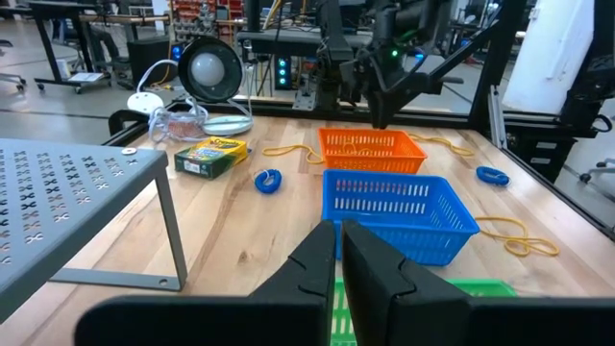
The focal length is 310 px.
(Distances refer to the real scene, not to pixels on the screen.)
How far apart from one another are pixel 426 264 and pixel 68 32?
463.5 cm

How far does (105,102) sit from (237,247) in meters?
3.887

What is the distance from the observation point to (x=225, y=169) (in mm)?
492

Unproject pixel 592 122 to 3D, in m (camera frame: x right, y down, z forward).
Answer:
(0.664, -0.127, 0.724)

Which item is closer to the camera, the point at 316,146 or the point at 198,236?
the point at 198,236

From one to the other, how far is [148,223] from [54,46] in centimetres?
458.9

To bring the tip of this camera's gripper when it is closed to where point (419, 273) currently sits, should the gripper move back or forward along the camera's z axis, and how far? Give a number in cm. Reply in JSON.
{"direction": "back", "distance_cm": 4.3}

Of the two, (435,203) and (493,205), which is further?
(493,205)

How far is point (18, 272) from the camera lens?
12.3cm

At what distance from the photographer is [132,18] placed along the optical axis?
3696 millimetres

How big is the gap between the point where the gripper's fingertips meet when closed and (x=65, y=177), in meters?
0.179

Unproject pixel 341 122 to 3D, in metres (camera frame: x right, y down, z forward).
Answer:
(0.074, -0.128, 0.739)

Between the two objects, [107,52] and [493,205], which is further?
[107,52]

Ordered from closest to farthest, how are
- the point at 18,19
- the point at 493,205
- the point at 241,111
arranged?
1. the point at 493,205
2. the point at 241,111
3. the point at 18,19

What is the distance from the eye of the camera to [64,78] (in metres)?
3.524

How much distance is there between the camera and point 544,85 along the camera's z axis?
11.678ft

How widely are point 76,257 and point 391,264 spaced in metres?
0.357

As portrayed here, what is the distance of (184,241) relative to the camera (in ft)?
1.127

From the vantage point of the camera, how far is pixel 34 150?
215 millimetres

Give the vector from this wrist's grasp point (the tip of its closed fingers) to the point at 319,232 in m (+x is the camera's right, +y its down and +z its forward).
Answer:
(-0.007, -0.002, -0.016)

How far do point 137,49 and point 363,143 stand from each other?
378.1 centimetres

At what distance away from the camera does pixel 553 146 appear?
74.5cm

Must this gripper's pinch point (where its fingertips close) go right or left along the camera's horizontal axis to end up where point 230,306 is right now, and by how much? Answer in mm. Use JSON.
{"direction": "left", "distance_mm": 19}

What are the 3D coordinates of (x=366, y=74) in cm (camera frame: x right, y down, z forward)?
(9.9, -17.9, 54.6)

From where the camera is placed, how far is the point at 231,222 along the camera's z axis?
1.240 ft

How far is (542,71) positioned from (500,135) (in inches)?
150.30

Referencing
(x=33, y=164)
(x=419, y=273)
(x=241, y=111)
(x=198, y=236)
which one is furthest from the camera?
(x=241, y=111)
